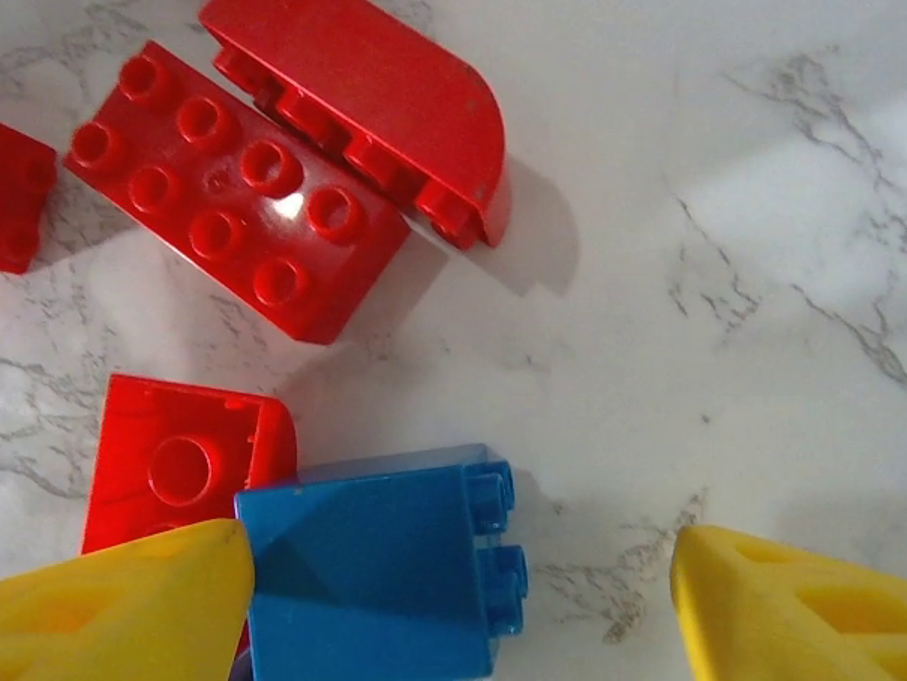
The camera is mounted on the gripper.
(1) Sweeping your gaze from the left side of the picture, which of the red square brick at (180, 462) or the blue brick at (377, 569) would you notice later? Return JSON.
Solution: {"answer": "the blue brick"}
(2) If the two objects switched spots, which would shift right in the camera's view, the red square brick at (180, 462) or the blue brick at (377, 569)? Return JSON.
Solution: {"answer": "the red square brick"}
